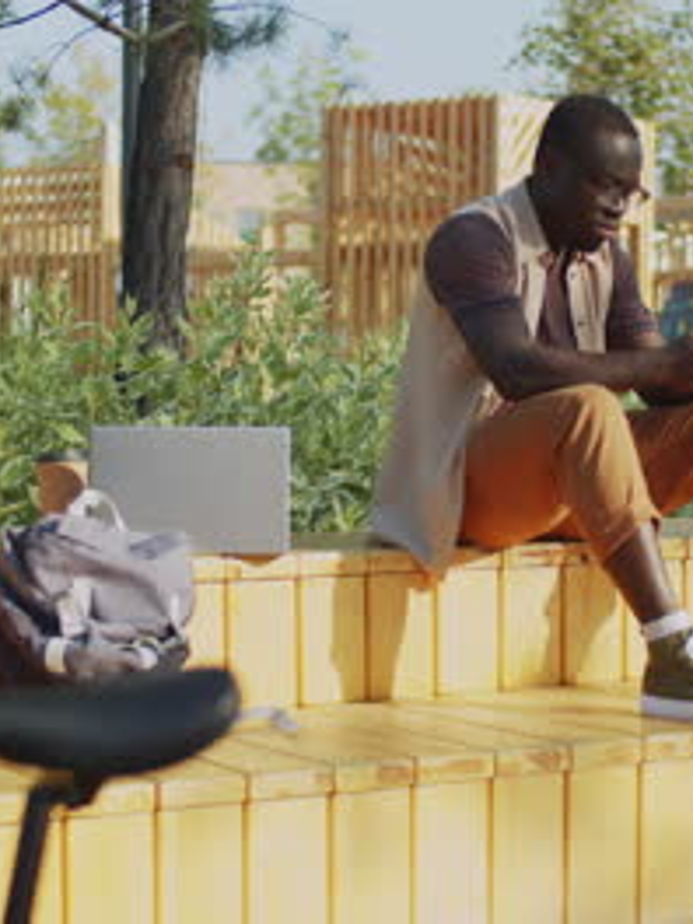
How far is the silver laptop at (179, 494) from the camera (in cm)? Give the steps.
Opposite edges: (88, 481), (291, 483)
Physical size ≈ 36.5 cm
Size in the image = √((291 - 88)² + (483 - 481)²) = 203 px
Focal length ≈ 2130 px
Depth = focal length × physical size / size in the image = 2130 × 36.5 / 203 = 383.0 cm
